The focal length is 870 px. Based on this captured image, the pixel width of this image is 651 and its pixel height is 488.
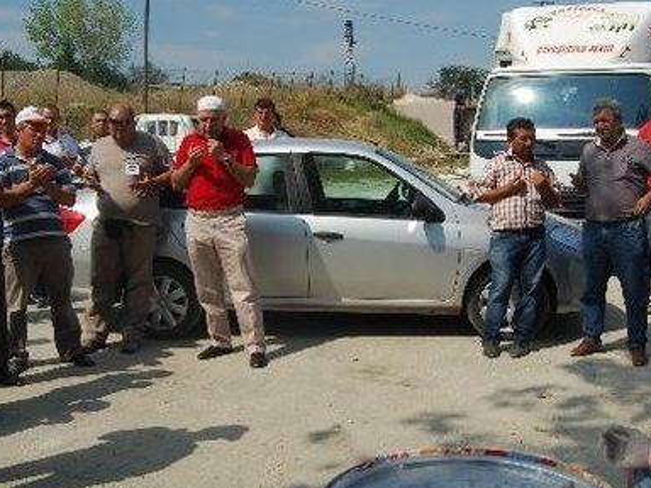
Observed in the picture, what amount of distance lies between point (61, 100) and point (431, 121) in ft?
68.4

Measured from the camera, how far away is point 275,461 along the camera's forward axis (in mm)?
4920

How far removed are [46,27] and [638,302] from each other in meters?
81.1

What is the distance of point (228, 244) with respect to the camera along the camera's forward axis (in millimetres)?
6756

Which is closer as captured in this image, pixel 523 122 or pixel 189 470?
pixel 189 470

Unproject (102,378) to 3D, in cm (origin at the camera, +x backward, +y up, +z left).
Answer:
(-646, -101, 167)

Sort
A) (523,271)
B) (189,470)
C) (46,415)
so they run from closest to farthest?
1. (189,470)
2. (46,415)
3. (523,271)

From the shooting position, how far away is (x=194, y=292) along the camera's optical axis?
292 inches

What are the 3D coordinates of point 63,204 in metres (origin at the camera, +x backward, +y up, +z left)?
(-6.43, 0.29, 1.93)

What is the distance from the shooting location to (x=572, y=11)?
11.0 m

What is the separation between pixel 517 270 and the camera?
6.70 m

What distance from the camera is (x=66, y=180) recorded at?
6734 mm

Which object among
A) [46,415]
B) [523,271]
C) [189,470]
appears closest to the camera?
[189,470]

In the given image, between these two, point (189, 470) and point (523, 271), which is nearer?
point (189, 470)

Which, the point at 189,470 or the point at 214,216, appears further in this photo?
the point at 214,216

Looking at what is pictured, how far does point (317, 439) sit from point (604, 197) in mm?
2879

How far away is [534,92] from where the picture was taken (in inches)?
408

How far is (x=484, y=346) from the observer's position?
6.83 metres

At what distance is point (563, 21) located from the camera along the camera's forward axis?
430 inches

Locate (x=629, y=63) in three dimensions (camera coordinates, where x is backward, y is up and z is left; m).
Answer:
(-10.44, 2.16, -3.64)

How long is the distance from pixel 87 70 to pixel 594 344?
7141cm

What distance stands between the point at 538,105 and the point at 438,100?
45.4 meters

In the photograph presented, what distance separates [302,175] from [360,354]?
5.21 ft
